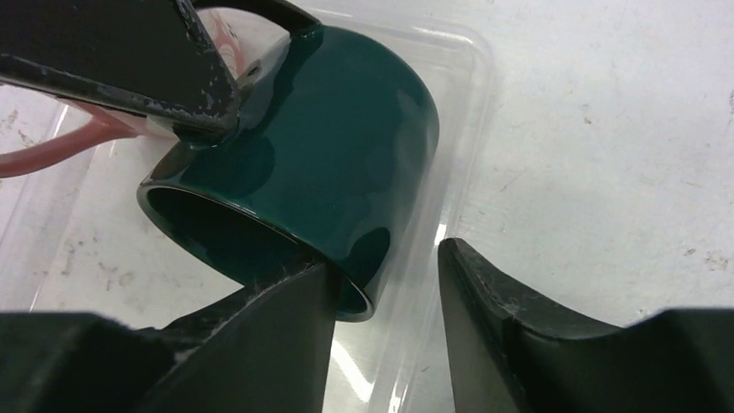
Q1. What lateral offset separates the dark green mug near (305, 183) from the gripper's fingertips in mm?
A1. 23 mm left

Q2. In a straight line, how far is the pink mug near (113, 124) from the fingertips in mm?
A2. roughly 170 mm

